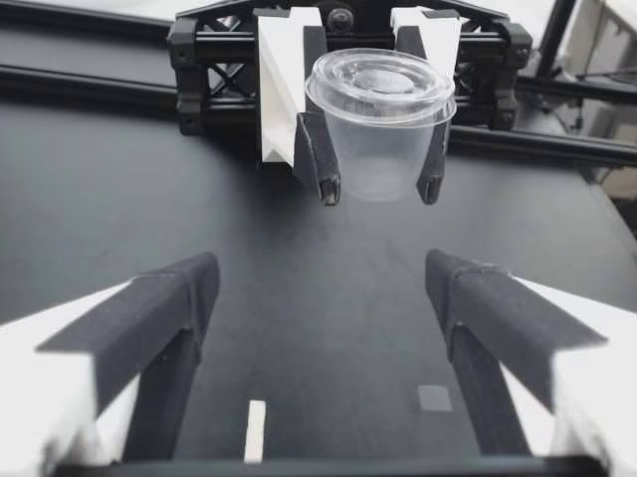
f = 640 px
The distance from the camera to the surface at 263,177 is 52.9 cm.
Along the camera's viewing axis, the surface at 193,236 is 45.7 cm out.
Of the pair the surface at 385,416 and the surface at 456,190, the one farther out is the surface at 456,190.
